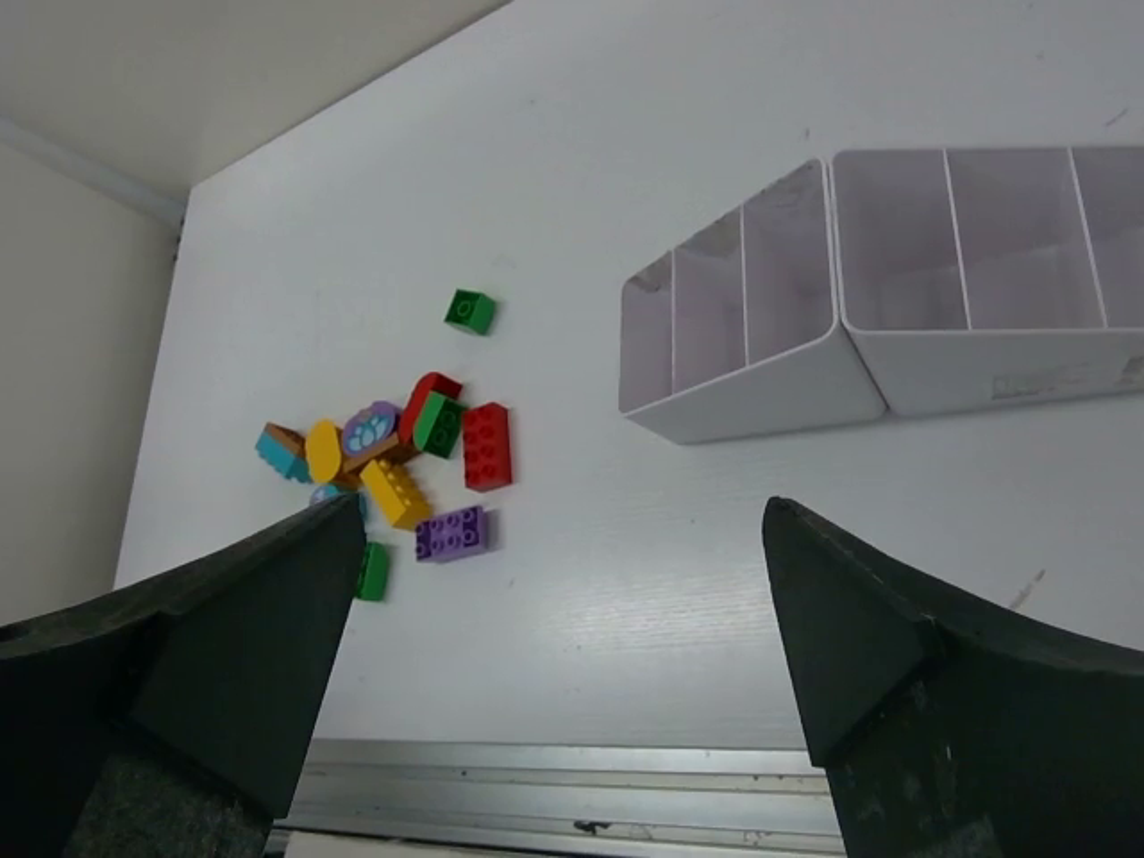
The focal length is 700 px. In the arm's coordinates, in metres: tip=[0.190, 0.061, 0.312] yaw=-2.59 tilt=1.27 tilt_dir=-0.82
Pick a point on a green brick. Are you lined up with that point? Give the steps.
Green brick: pixel (438, 424)
Where the gripper would land if lowered straight down: (860, 613)
Offset right in the image ≈ -0.297 m
Offset up in the image ≈ 0.153 m
Image right, in the arm's axes = (cos(yaw), sin(yaw)) = (cos(-2.59), sin(-2.59)) = (-0.852, -0.524)
Image up, in the arm's axes = (-sin(yaw), cos(yaw)) = (0.524, -0.852)
Move = offset right × image right + offset up × image up = -0.297 × (-0.852, -0.524) + 0.153 × (0.524, -0.852) = (0.333, 0.025) m
New position = tip + move = (0.190, 0.061) + (0.333, 0.025) = (0.523, 0.086) m
Length of the move = √(0.333² + 0.025²) = 0.334 m
Lined up (within 0.02 m)? 0.334 ≥ 0.02, so no
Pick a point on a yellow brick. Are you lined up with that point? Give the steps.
Yellow brick: pixel (390, 487)
Where the gripper would land if lowered straight down: (860, 613)
Offset right in the image ≈ -0.339 m
Offset up in the image ≈ 0.106 m
Image right, in the arm's axes = (cos(yaw), sin(yaw)) = (cos(-2.59), sin(-2.59)) = (-0.852, -0.524)
Image up, in the arm's axes = (-sin(yaw), cos(yaw)) = (0.524, -0.852)
Move = offset right × image right + offset up × image up = -0.339 × (-0.852, -0.524) + 0.106 × (0.524, -0.852) = (0.344, 0.087) m
New position = tip + move = (0.190, 0.061) + (0.344, 0.087) = (0.534, 0.148) m
Length of the move = √(0.344² + 0.087²) = 0.355 m
Lined up (within 0.02 m)? 0.355 ≥ 0.02, so no
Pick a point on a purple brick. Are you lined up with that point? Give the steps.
Purple brick: pixel (454, 535)
Where the gripper would land if lowered straight down: (860, 613)
Offset right in the image ≈ -0.277 m
Offset up in the image ≈ 0.065 m
Image right, in the arm's axes = (cos(yaw), sin(yaw)) = (cos(-2.59), sin(-2.59)) = (-0.852, -0.524)
Image up, in the arm's axes = (-sin(yaw), cos(yaw)) = (0.524, -0.852)
Move = offset right × image right + offset up × image up = -0.277 × (-0.852, -0.524) + 0.065 × (0.524, -0.852) = (0.270, 0.090) m
New position = tip + move = (0.190, 0.061) + (0.270, 0.090) = (0.460, 0.151) m
Length of the move = √(0.270² + 0.090²) = 0.285 m
Lined up (within 0.02 m)? 0.285 ≥ 0.02, so no
